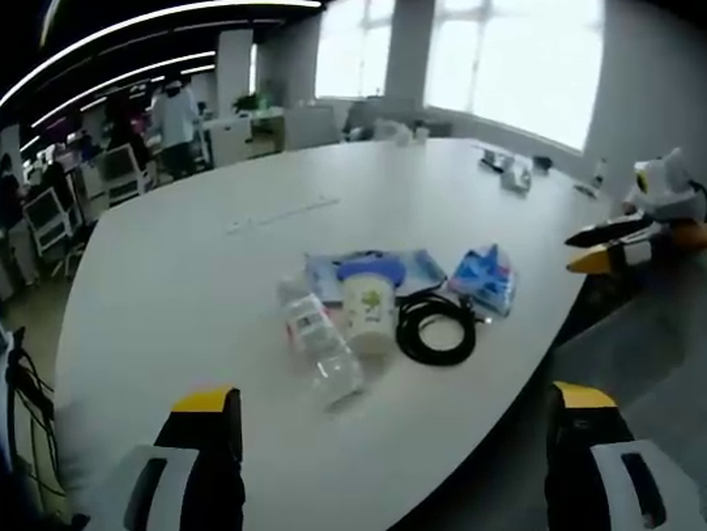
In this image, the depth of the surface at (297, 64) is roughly three hundred ninety-six centimetres.
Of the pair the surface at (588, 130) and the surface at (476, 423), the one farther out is the surface at (588, 130).
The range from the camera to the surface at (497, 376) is twenty-nine centimetres.
